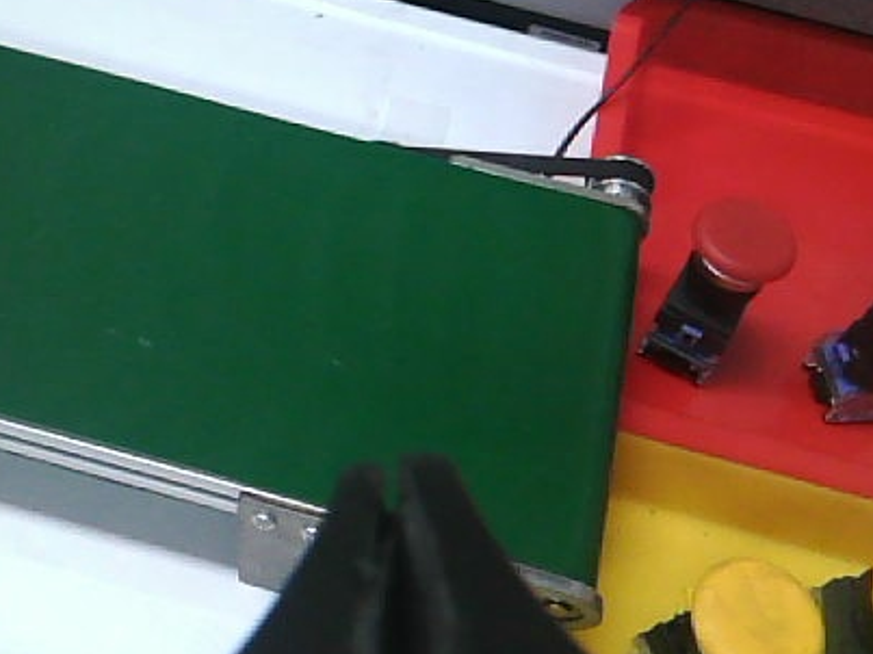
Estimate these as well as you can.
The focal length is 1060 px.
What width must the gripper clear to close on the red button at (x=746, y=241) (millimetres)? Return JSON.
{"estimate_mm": 37}
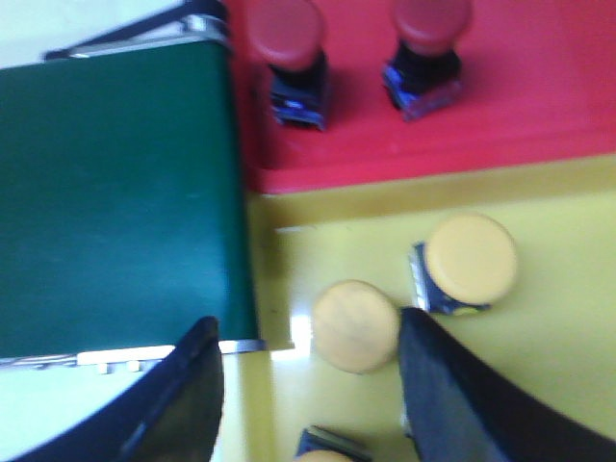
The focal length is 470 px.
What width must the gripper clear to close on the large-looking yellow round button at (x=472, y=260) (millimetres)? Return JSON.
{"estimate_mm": 38}
